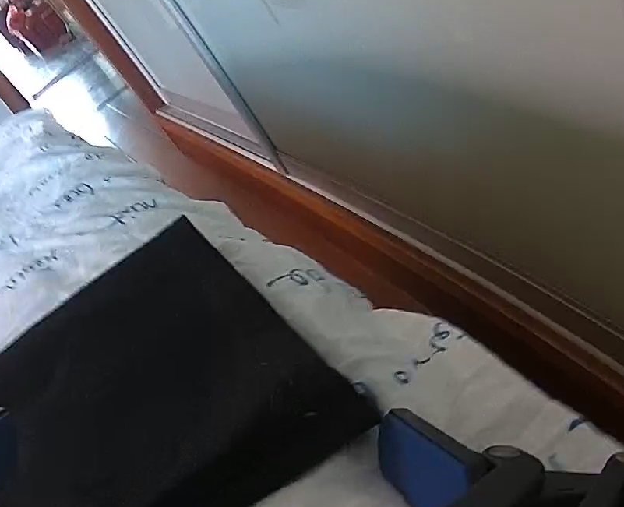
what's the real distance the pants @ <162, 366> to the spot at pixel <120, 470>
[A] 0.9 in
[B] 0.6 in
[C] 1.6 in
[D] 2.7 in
C
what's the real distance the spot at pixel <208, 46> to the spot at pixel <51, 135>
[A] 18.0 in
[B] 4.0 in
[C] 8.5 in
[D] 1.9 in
A
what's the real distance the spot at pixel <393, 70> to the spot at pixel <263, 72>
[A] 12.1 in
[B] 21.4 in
A
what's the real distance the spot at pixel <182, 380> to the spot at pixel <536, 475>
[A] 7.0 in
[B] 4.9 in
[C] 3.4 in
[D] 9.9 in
B
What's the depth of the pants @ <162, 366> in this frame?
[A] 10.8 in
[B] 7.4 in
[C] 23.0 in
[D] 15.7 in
B
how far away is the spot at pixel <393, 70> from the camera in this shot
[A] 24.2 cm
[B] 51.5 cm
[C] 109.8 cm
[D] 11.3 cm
B
